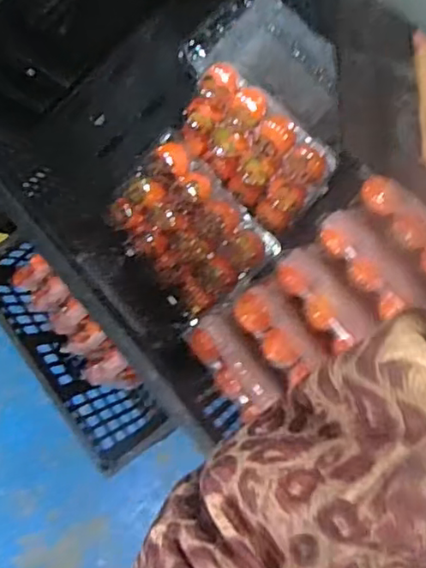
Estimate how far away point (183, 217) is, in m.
0.696
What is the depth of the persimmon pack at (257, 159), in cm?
71.2
